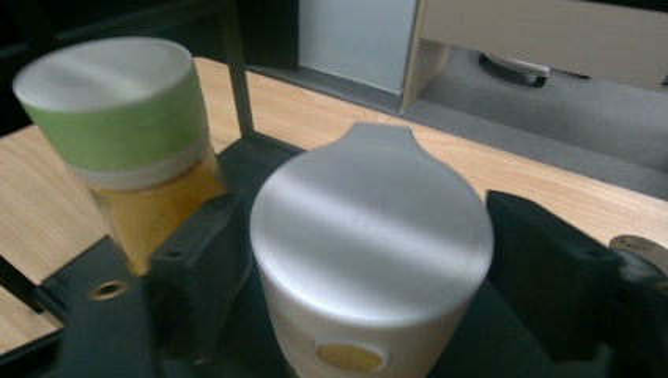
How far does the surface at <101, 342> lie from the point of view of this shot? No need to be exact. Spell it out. fifty millimetres
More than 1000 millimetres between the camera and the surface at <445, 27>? yes
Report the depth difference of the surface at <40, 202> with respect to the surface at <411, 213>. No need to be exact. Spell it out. two hundred nine millimetres
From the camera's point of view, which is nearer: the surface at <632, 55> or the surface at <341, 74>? the surface at <632, 55>
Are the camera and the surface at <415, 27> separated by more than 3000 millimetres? no
